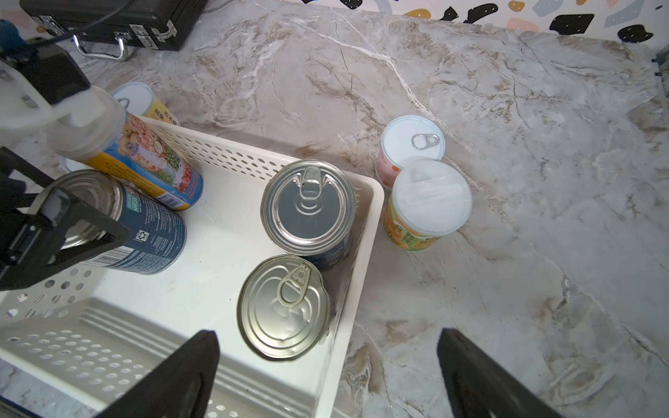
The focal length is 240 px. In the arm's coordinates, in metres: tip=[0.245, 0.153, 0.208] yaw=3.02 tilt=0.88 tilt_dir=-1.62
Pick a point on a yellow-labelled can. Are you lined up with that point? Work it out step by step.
Yellow-labelled can: pixel (145, 163)
Going straight down, the gripper lands at: (343, 329)
Offset right in the picture ≈ -0.211 m
Offset up in the picture ≈ 0.150 m
Picture right, in the arm's axes = (cos(yaw), sin(yaw)) = (cos(3.02), sin(3.02)) = (-0.993, 0.121)
Picture up, in the arm's axes = (-sin(yaw), cos(yaw)) = (-0.121, -0.993)
Move = offset right × picture right + offset up × picture up = -0.211 × (-0.993, 0.121) + 0.150 × (-0.121, -0.993) = (0.191, -0.174) m
New position = tip + move = (0.245, 0.153) + (0.191, -0.174) = (0.436, -0.021) m
Distance to move = √(0.191² + (-0.174)²) = 0.258 m
Lined up (within 0.02 m)? 0.258 ≥ 0.02, so no
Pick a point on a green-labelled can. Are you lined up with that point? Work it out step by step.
Green-labelled can: pixel (431, 202)
Going straight down, the gripper lands at: (343, 329)
Offset right in the picture ≈ 0.088 m
Offset up in the picture ≈ 0.104 m
Picture right, in the arm's axes = (cos(yaw), sin(yaw)) = (cos(3.02), sin(3.02)) = (-0.993, 0.121)
Picture up, in the arm's axes = (-sin(yaw), cos(yaw)) = (-0.121, -0.993)
Move = offset right × picture right + offset up × picture up = 0.088 × (-0.993, 0.121) + 0.104 × (-0.121, -0.993) = (-0.100, -0.093) m
New position = tip + move = (0.245, 0.153) + (-0.100, -0.093) = (0.145, 0.060) m
Distance to move = √((-0.100)² + (-0.093)²) = 0.137 m
Lined up (within 0.02 m)? 0.137 ≥ 0.02, so no
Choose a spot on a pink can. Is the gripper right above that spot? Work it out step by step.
Pink can: pixel (412, 145)
Going straight down, the gripper lands at: (343, 329)
Offset right in the picture ≈ 0.087 m
Offset up in the picture ≈ 0.186 m
Picture right, in the arm's axes = (cos(yaw), sin(yaw)) = (cos(3.02), sin(3.02)) = (-0.993, 0.121)
Picture up, in the arm's axes = (-sin(yaw), cos(yaw)) = (-0.121, -0.993)
Move = offset right × picture right + offset up × picture up = 0.087 × (-0.993, 0.121) + 0.186 × (-0.121, -0.993) = (-0.109, -0.174) m
New position = tip + move = (0.245, 0.153) + (-0.109, -0.174) = (0.136, -0.021) m
Distance to move = √((-0.109)² + (-0.174)²) = 0.205 m
Lined up (within 0.02 m)? 0.205 ≥ 0.02, so no
